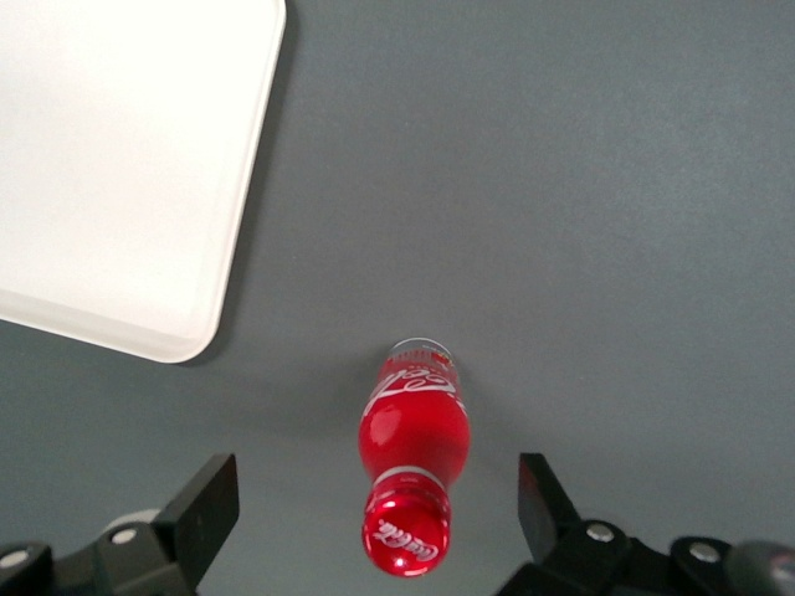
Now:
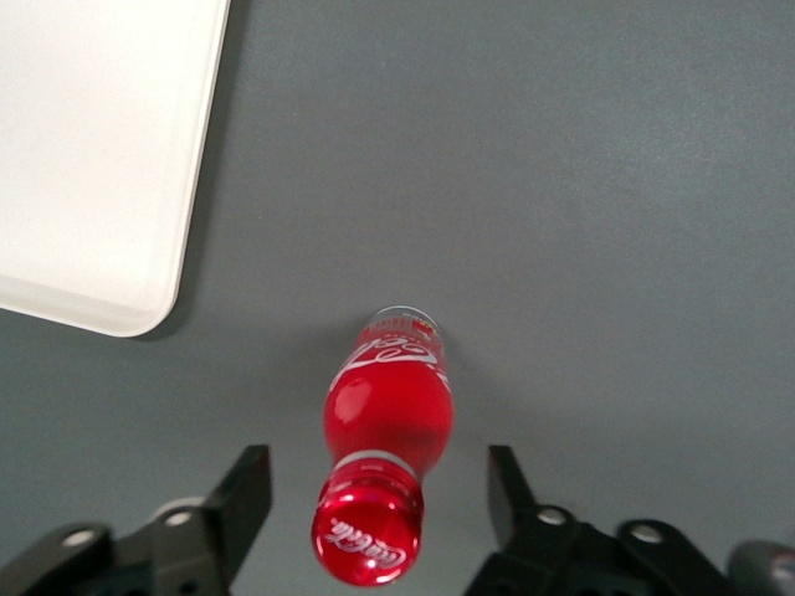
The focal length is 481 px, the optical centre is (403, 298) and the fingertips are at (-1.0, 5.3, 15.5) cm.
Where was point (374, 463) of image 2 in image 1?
[411, 476]
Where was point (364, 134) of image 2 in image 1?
[389, 185]
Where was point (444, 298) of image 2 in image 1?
[458, 331]
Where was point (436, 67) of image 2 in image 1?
[453, 127]
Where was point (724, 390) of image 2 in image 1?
[717, 418]
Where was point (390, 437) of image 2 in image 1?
[421, 455]
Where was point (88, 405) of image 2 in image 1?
[133, 423]
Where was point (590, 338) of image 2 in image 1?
[591, 369]
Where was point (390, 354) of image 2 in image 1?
[416, 384]
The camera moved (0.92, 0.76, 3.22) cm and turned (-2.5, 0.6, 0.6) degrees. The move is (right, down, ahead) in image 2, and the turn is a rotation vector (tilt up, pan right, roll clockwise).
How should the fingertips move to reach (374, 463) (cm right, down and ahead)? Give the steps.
In image 1: (411, 476)
Lens distortion: small
Without the rotation = (411, 476) rotated by (2.5, -0.6, -0.6) degrees = (408, 452)
Shift in x = 408 − 374 = 34 px
Pixels from centre = 408 − 403 = 5 px
Depth = (focal length × move right − pixels from centre × move ahead) / shift = (481 × 0.92 − 5 × 3.22) / 34 = (442.52 − 16.1) / 34 = 426.42 / 34 = 12.5 cm
Right of the camera = (x − centre x) × depth / focal length = (374 − 403) × 12.5 / 481 = -0.8 cm
Down from the camera = (y − centre y) × depth / focal length = (463 − 298) × 12.5 / 481 = 4.3 cm
From the fingertips = (right, down, depth) − fingertips = (-0.8, 4.3, 12.5) − (-1.0, 5.3, 15.5) = (0.2, -1.0, -3.0) cm
Would closing now pinch that exact spot? maybe
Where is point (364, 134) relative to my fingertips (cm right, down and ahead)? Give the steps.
In image 1: (389, 185)
Lens distortion: small
Without the rotation = (389, 185) rotated by (2.5, -0.6, -0.6) degrees = (382, 163)
Shift in y = 163 − 134 = 29 px
Pixels from centre = 163 − 298 = -135 px
Depth = (focal length × move down − pixels from centre × move ahead) / shift = (481 × 0.76 − (-135) × 3.22) / 29 = (365.56 − (-434.7)) / 29 = 800.26 / 29 = 27.6 cm
Right of the camera = (x − centre x) × depth / focal length = (364 − 403) × 27.6 / 481 = -2.2 cm
Down from the camera = (y − centre y) × depth / focal length = (134 − 298) × 27.6 / 481 = -9.4 cm
From the fingertips = (right, down, depth) − fingertips = (-2.2, -9.4, 27.6) − (-1.0, 5.3, 15.5) = (-1.2, -14.7, 12.1) cm
Would closing now pinch that exact spot? no
